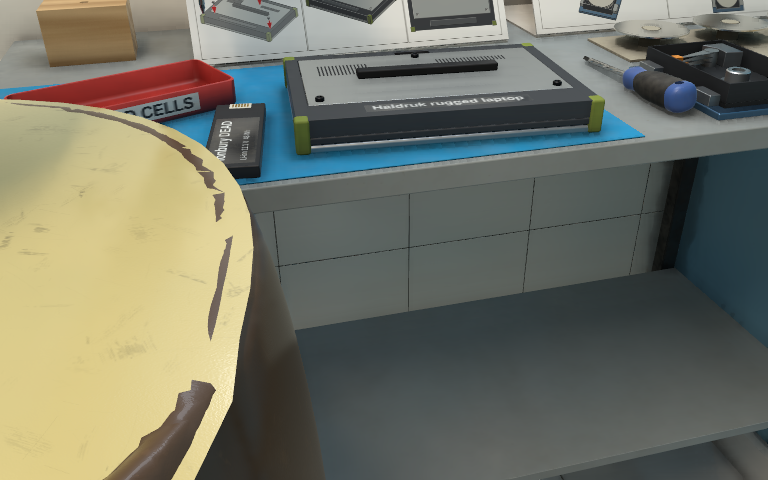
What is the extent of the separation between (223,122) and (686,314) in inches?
39.55

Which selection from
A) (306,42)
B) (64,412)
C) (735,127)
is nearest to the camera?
(64,412)

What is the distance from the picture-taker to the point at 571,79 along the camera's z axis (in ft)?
2.401

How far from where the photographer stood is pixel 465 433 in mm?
1091

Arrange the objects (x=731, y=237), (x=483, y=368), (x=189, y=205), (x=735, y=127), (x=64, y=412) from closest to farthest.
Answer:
(x=64, y=412)
(x=189, y=205)
(x=735, y=127)
(x=483, y=368)
(x=731, y=237)

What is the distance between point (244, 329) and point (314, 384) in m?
1.030

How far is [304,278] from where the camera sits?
1.352m

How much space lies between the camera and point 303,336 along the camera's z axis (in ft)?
4.272

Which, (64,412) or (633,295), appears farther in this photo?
(633,295)

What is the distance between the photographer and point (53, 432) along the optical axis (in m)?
0.146

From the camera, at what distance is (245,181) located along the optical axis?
609 mm

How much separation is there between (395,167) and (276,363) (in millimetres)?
445

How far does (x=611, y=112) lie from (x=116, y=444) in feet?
2.268

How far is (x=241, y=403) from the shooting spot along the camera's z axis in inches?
6.69

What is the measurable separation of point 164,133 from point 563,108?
0.465 metres

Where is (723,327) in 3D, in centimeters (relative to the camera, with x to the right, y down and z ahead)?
(62.0, 16.0, 131.1)

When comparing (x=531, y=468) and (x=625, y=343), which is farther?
(x=625, y=343)

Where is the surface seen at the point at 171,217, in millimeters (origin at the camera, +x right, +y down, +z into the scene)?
(-68, -7, 229)

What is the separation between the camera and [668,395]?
3.798 ft

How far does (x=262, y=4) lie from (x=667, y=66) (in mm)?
496

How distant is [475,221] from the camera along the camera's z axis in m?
1.388

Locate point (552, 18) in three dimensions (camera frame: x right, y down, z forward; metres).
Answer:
(0.237, -0.311, 1.008)

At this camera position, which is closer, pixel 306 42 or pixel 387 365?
pixel 306 42
